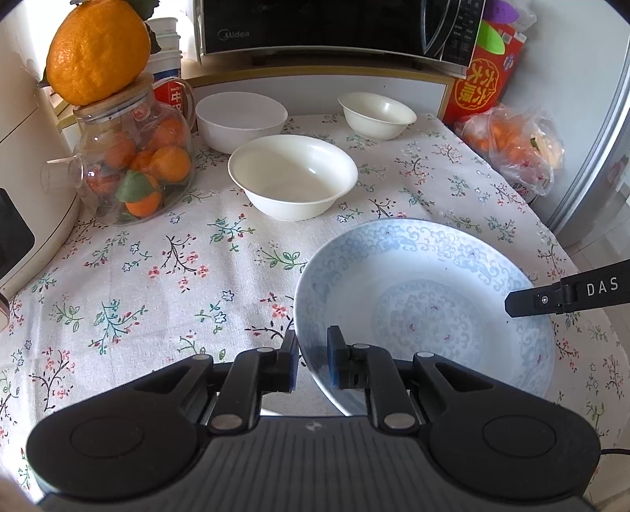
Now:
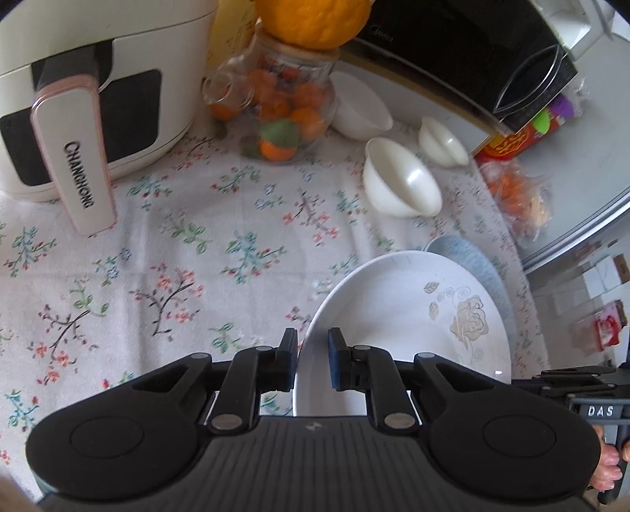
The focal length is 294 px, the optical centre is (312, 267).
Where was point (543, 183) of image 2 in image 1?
[535, 114]
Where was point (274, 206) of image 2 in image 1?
[140, 264]
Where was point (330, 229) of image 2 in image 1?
[199, 269]
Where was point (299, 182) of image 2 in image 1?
[167, 228]
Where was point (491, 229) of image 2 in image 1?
[478, 186]
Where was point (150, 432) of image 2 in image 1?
on the gripper
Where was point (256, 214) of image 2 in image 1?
[122, 279]
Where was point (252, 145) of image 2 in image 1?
[120, 210]
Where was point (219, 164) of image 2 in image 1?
[98, 240]
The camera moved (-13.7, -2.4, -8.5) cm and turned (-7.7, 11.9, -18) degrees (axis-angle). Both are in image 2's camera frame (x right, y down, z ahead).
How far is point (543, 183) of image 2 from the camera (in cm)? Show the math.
Match in image 1: (535, 114)
Lens distortion: too large to triangulate
Depth ≈ 62.4 cm
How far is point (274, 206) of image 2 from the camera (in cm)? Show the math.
Match in image 1: (140, 264)
Lens distortion: too large to triangulate
Depth ≈ 26.1 cm
